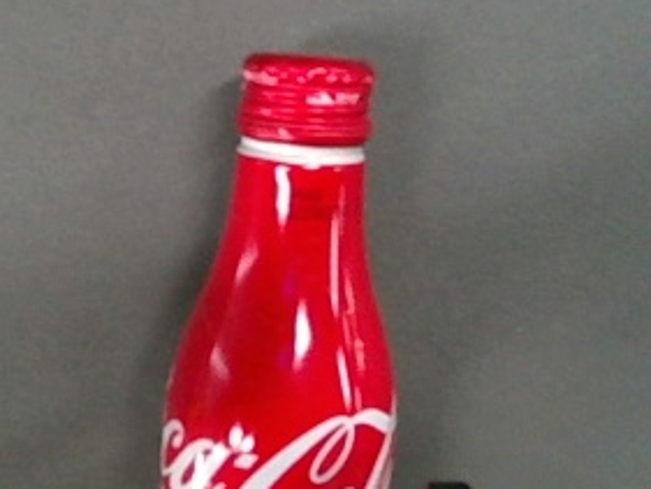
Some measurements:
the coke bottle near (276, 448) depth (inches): 6.8
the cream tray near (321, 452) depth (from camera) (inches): Cream tray not found.
